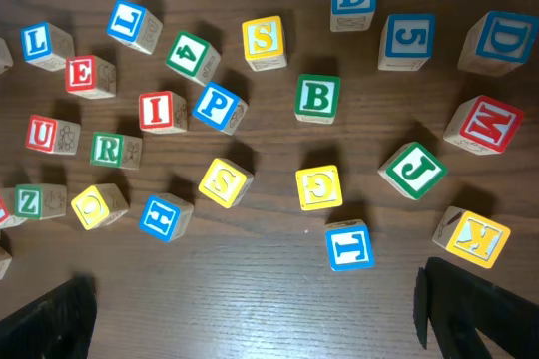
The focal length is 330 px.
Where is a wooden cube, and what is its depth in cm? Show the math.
Position in the image: (193, 60)
Edges: (171, 47), (215, 69)
Span in pixels = √((215 - 171)² + (69 - 47)²) = 49 px
Actual span ≈ 3.9 cm
Depth = focal length · actual span / span in pixels = 330 · 3.9 / 49 = 26.3 cm
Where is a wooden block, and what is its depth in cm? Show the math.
Position in the image: (472, 237)
Edges: (461, 257), (480, 216)
Span in pixels = √((480 - 461)² + (257 - 216)²) = 45 px
Actual span ≈ 3.0 cm
Depth = focal length · actual span / span in pixels = 330 · 3.0 / 45 = 22.0 cm
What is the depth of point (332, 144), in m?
0.26
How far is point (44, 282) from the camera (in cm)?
32.7
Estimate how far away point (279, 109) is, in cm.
27.1
